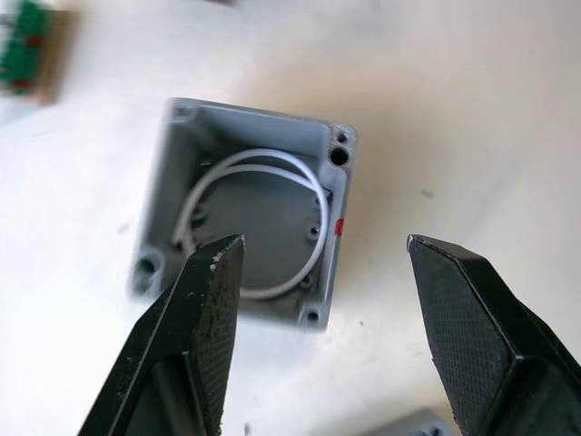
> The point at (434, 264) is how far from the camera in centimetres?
8.4 cm
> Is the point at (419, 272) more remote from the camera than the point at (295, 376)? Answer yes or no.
No
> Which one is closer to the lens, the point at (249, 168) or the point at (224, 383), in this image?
The point at (224, 383)
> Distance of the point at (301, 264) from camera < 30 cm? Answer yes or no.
Yes
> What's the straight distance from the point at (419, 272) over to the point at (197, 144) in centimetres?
9.9 cm
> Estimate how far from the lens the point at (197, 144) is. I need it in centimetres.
14.5 cm
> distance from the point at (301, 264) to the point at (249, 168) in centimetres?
4.7 cm
